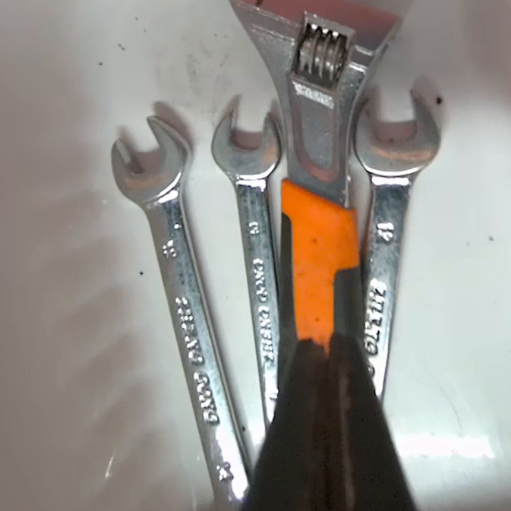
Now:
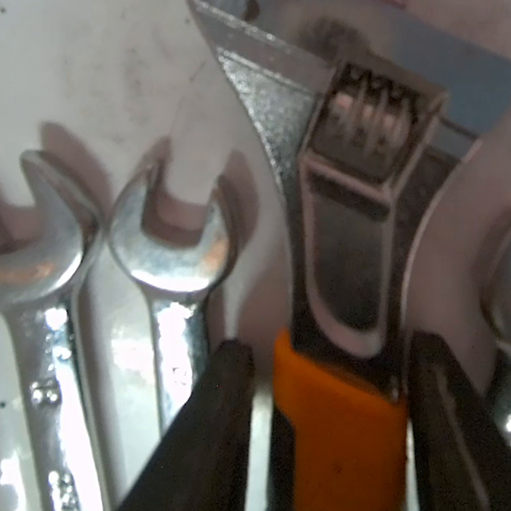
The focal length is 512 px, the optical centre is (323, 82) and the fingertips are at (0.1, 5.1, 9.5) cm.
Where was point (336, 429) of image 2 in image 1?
[312, 217]
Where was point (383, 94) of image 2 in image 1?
[327, 38]
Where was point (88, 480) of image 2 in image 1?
[196, 303]
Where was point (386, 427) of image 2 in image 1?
[341, 218]
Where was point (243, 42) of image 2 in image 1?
[258, 18]
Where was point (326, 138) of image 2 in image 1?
[301, 66]
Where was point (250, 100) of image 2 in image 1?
[265, 50]
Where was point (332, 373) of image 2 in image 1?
[312, 193]
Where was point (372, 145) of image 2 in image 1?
[323, 66]
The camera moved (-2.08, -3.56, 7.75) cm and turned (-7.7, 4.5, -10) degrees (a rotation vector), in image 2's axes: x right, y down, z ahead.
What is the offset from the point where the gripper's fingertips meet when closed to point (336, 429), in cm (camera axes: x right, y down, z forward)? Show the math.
In image 1: (312, 217)
Lens distortion: small
With the camera's turn undone = (312, 217) rotated by (7.7, -4.5, 10) degrees = (256, 139)
Parallax in y = 139 - 429 = -290 px
Pixels from centre = 139 - 82 = 57 px
Depth = (focal length * move down - pixels from centre * move ahead) / parallax = (512 * (-3.56) - 57 * 7.75) / (-290) = (-1822.72 - 441.75) / (-290) = -2264.47 / (-290) = 7.8 cm
Right of the camera: about 0.2 cm
Down from the camera: about 4.9 cm
From the fingertips = (right, down, depth) - fingertips = (0.2, 4.9, 7.8) - (0.1, 5.1, 9.5) = (0.1, -0.2, -1.7) cm
Would the fingertips close on that exact spot? yes
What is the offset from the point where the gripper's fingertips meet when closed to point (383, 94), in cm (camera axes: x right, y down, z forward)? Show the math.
In image 1: (327, 38)
Lens distortion: small
With the camera's turn undone = (327, 38) rotated by (7.7, -4.5, 10) degrees = (300, -35)
Parallax in y = -35 - 94 = -129 px
Pixels from centre = -35 - 82 = -117 px
Depth = (focal length * move down - pixels from centre * move ahead) / parallax = (512 * (-3.56) - (-117) * 7.75) / (-129) = (-1822.72 - (-906.75)) / (-129) = -915.97 / (-129) = 7.1 cm
Right of the camera = (x - centre x) * depth / focal length = (383 - 323) * 7.1 / 512 = 0.8 cm
Down from the camera = (y - centre y) * depth / focal length = (94 - 82) * 7.1 / 512 = 0.2 cm
From the fingertips = (right, down, depth) - fingertips = (0.8, 0.2, 7.1) - (0.1, 5.1, 9.5) = (0.7, -4.9, -2.4) cm
Would the fingertips close on that exact spot? no
